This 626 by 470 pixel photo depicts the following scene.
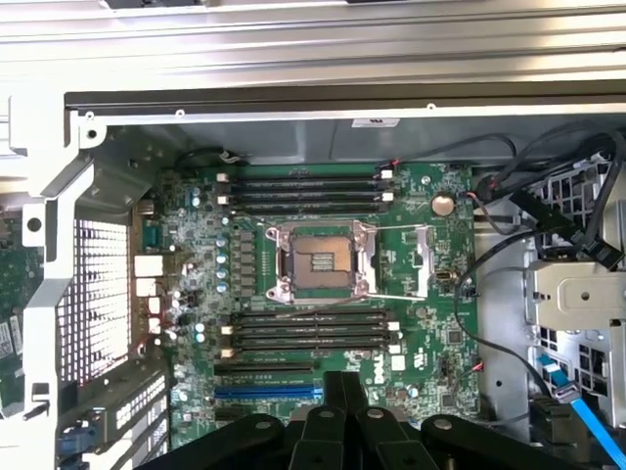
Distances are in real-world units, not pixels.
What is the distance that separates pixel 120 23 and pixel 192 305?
0.959 feet

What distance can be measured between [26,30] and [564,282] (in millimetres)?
540

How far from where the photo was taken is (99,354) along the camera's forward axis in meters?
0.27

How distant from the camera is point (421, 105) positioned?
21.0cm

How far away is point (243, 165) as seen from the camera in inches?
14.18

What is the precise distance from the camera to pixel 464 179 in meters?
0.36

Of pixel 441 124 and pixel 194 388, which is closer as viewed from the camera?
pixel 441 124

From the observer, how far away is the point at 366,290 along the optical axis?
1.152 ft

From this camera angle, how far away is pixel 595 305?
0.27 m

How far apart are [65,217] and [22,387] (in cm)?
18.5

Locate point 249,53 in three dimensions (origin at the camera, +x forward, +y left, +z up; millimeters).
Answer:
(382, 62, 185)

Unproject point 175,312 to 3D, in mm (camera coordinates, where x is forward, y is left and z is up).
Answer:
(354, 126, -68)

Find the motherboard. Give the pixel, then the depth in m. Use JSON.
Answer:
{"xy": [421, 323], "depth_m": 0.355}

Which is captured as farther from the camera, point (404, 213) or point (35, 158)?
point (404, 213)

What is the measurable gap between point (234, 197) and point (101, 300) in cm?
13.9

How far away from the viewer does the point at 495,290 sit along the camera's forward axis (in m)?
0.37

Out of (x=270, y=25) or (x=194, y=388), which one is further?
(x=270, y=25)

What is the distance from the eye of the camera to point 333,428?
100mm
